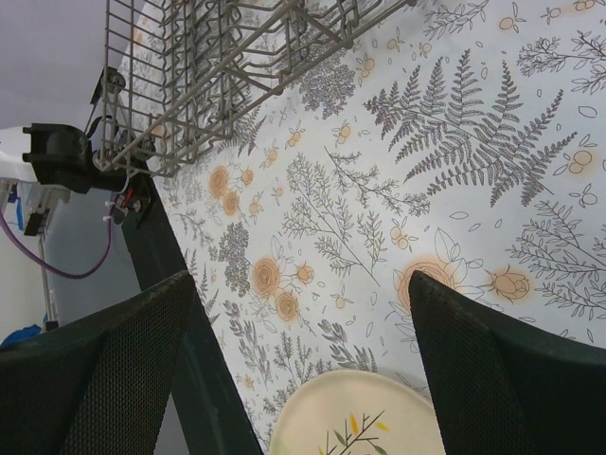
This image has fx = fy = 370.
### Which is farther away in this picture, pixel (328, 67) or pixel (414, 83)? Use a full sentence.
From the camera's viewpoint, the farther of pixel (328, 67) and pixel (414, 83) is pixel (328, 67).

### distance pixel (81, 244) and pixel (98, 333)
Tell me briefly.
The distance from pixel (81, 244) to pixel (98, 333) is 82.6 centimeters.

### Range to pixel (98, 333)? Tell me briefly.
The camera depth at pixel (98, 333) is 8.4 centimeters.

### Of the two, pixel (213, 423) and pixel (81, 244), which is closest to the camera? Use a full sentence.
Of the two, pixel (213, 423) and pixel (81, 244), the one nearest the camera is pixel (213, 423).

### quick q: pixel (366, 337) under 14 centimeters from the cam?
No.

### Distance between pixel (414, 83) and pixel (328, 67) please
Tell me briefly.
Between pixel (414, 83) and pixel (328, 67), the distance is 9.8 centimeters.

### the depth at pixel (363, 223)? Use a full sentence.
Relative to the camera, pixel (363, 223) sits at a depth of 30.8 centimeters.

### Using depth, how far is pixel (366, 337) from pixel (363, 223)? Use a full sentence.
Measured point to point, pixel (366, 337) and pixel (363, 223) are 9.2 centimeters apart.

